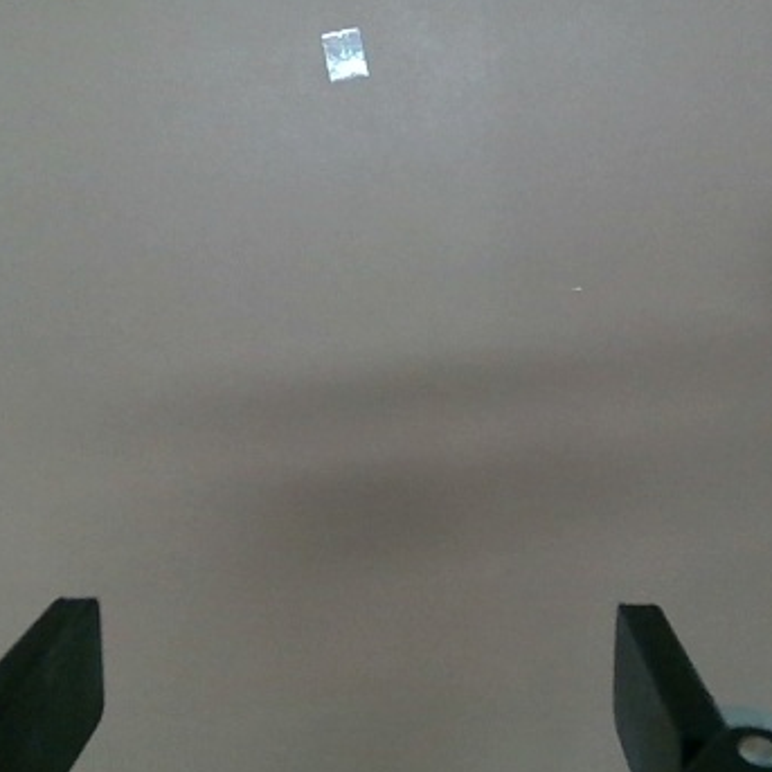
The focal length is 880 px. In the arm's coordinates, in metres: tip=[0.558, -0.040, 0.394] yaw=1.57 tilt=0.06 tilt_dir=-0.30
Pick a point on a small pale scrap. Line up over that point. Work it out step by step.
Small pale scrap: at (347, 61)
Spot straight below the gripper: (411, 299)
Gap right in the picture ≈ -0.037 m
Gap up in the picture ≈ 0.150 m
Picture right, in the arm's axes = (cos(yaw), sin(yaw)) = (cos(1.57), sin(1.57)) = (0.001, 1.000)
Picture up, in the arm's axes = (-sin(yaw), cos(yaw)) = (-1.000, 0.001)
Move = gap right · picture right + gap up · picture up = -0.037 · (0.001, 1.000) + 0.150 · (-1.000, 0.001) = (-0.150, -0.037) m
Target = tip + move = (0.558, -0.040) + (-0.150, -0.037) = (0.408, -0.077) m
Distance to move = √((-0.150)² + (-0.037)²) = 0.154 m
Lined up before moving (within 0.02 m)? 0.154 ≥ 0.02, so no
